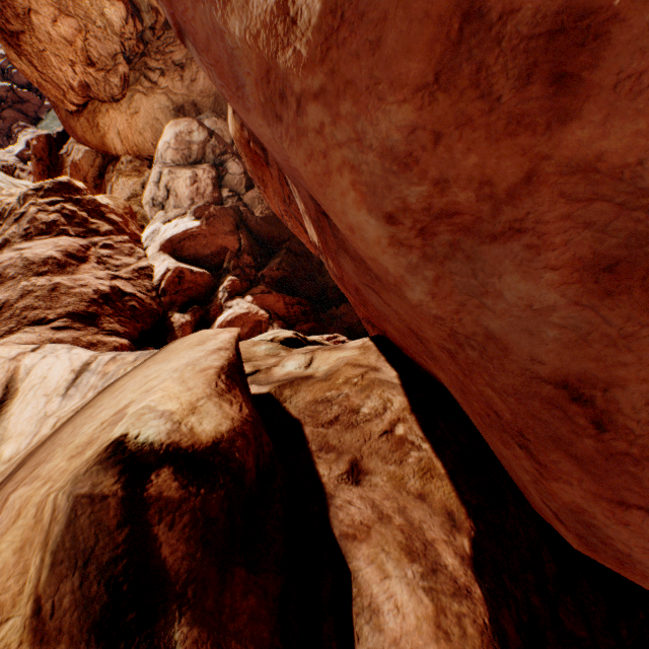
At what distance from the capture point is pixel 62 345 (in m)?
7.15

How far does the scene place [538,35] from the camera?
5.74 feet

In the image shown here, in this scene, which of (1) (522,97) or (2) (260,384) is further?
(2) (260,384)

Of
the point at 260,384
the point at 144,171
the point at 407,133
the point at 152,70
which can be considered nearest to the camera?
the point at 407,133

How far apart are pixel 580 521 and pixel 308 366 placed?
5.50 metres

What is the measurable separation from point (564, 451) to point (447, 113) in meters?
3.27

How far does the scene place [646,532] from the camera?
9.76 feet

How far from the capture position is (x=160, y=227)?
23250 mm

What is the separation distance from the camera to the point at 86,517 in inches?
108

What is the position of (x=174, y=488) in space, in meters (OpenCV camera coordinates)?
(-1.39, 1.52, 3.01)

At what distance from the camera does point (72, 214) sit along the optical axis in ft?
67.6

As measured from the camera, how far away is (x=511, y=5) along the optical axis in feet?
5.67

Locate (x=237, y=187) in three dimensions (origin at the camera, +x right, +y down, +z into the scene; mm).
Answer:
(-8617, -13656, 32250)

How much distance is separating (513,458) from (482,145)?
11.7 feet

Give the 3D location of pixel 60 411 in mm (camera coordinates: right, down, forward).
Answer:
(-4531, 1487, 5566)

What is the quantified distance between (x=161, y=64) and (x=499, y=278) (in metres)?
41.9

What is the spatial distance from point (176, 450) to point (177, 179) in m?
32.2

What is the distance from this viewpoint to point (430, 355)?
4965 millimetres

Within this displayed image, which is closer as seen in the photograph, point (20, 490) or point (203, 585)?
point (203, 585)

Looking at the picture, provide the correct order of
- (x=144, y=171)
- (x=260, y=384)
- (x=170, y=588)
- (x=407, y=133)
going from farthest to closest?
1. (x=144, y=171)
2. (x=260, y=384)
3. (x=170, y=588)
4. (x=407, y=133)

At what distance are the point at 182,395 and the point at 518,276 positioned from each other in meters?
3.86

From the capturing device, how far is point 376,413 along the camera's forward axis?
20.4 feet

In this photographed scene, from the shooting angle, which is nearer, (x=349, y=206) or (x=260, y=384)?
(x=349, y=206)
